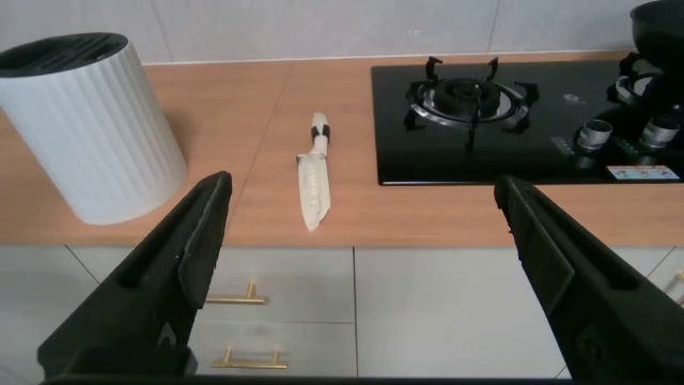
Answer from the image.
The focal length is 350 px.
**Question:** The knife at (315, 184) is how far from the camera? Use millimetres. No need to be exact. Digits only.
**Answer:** 453

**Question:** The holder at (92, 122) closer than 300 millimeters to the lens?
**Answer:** No

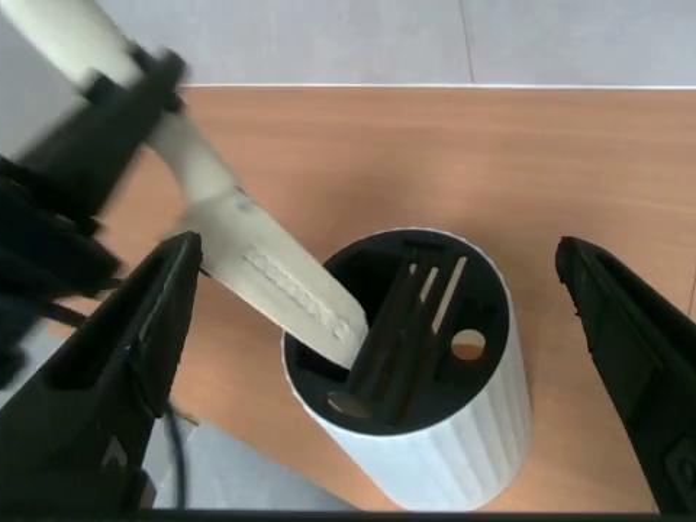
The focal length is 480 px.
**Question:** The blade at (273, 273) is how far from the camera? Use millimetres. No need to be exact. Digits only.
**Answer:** 268

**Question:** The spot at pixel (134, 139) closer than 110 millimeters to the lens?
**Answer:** No

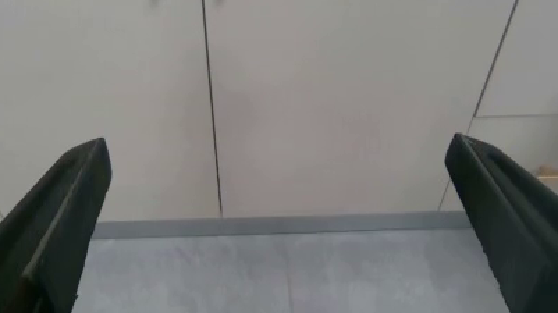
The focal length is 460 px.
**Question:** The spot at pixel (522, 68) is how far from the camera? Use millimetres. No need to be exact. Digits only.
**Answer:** 675

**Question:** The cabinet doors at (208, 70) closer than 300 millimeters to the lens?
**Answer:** No

